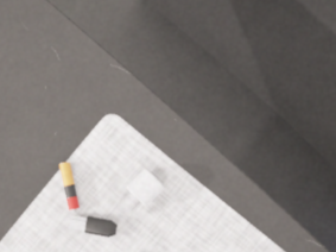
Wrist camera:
more distant of the battery at 69,186 / the surface at 267,96:
surface at 267,96
camera distance the surface at 227,83 minus the surface at 116,186 (centimeters):
66.6
the plug at 94,226 ↔ the surface at 227,83 distance (centimeters):
74.9
the plug at 94,226 depth (from camera) (centimeters):
33.8
range to the surface at 89,80 (centimeters):
37.3
the surface at 266,150 camera depth (centimeters):
100.1
the surface at 116,186–the battery at 69,186 distance (centimeters):
4.4
